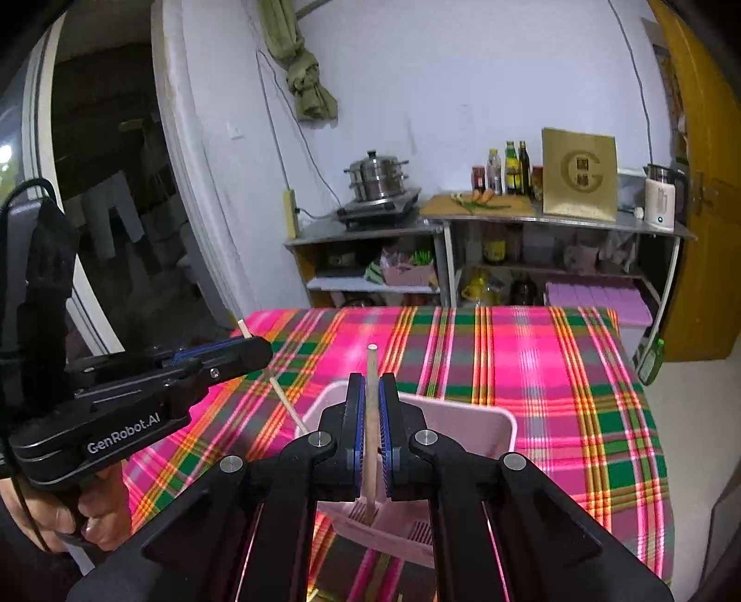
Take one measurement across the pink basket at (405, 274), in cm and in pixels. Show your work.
Physical span ≈ 22.1 cm
Opposite edges: (383, 277), (434, 273)
Span in the image = √((434 - 383)² + (277 - 273)²) = 51 px
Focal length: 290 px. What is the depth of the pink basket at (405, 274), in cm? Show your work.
Depth = focal length · physical span / span in the image = 290 · 22.1 / 51 = 125.7 cm
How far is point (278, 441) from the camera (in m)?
0.35
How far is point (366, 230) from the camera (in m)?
1.12
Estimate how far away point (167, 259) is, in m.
2.47
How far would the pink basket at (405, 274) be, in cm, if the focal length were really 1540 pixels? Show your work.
Depth = focal length · physical span / span in the image = 1540 · 22.1 / 51 = 667.3 cm
